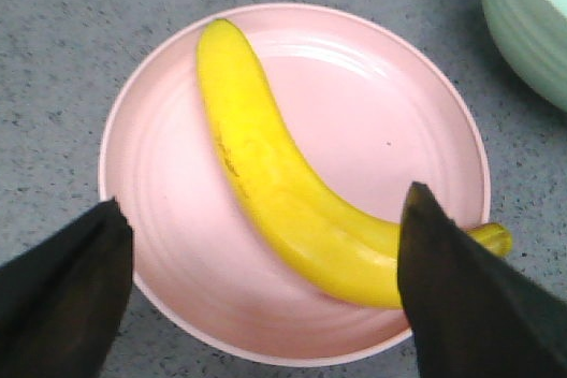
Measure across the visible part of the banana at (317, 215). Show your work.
True size ≈ 15.5 cm
Endpoints: (196, 65), (392, 307)
Size in the image = sqrt((392 - 196)^2 + (307 - 65)^2) = 311 px
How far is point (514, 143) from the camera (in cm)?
31.4
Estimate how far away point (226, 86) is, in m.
0.265
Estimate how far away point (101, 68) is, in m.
0.310
